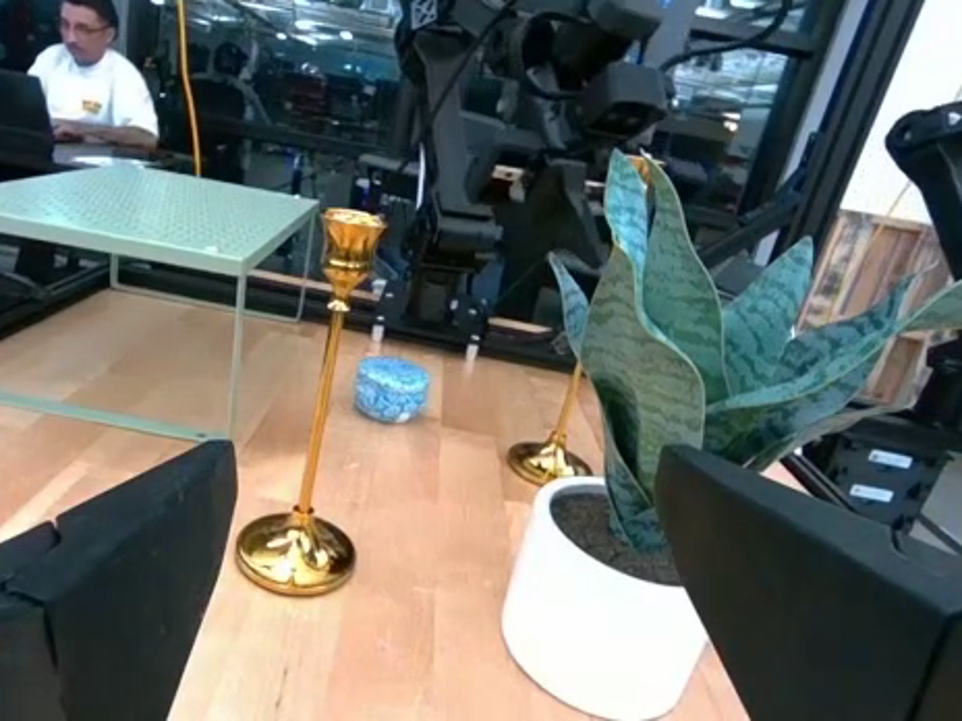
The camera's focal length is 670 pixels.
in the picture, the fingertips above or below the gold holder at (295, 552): above
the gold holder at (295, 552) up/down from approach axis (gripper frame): down by 17.1 centimeters
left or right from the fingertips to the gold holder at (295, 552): left
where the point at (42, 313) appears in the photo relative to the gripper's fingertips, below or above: above
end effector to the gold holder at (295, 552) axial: 21.0 centimeters
